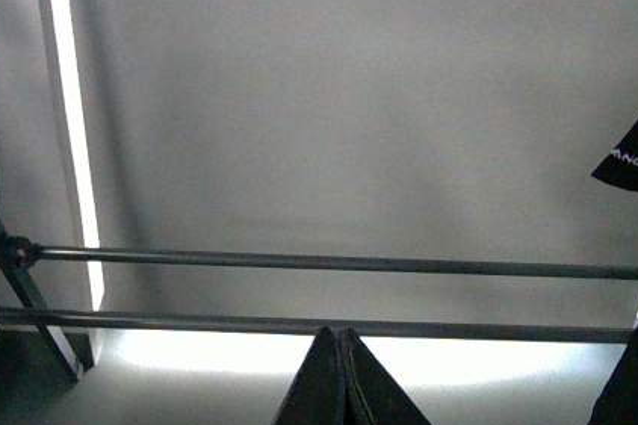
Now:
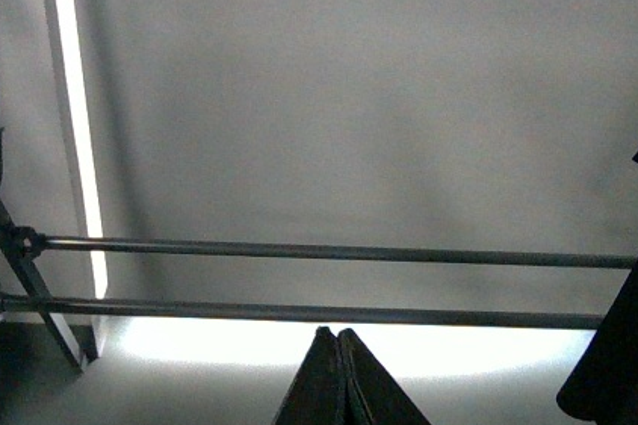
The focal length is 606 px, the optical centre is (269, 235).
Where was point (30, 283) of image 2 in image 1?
[26, 294]
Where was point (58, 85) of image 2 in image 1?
[53, 92]
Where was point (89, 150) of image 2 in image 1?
[85, 157]
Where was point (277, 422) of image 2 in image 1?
on the gripper
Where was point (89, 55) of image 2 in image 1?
[85, 61]
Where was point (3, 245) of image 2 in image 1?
out of view
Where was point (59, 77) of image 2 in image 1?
[54, 84]
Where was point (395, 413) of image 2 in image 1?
on the gripper
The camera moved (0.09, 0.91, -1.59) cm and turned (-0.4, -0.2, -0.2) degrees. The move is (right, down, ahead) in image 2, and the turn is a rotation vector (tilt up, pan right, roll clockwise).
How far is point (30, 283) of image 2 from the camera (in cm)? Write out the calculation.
Same point in image 1: (26, 294)
Lens distortion: small
With the camera's turn undone = (26, 294) rotated by (0.4, 0.2, 0.2) degrees = (28, 289)
Shift in y = 289 - 283 = 6 px, too small to triangulate
Depth ≈ 113.2 cm
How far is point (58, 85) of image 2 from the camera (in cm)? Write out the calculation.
Same point in image 1: (53, 92)
Lens distortion: small
With the camera's turn undone = (53, 92) rotated by (0.4, 0.2, 0.2) degrees = (56, 87)
Shift in x = 56 - 58 = -2 px, too small to triangulate
Depth ≈ 116.8 cm
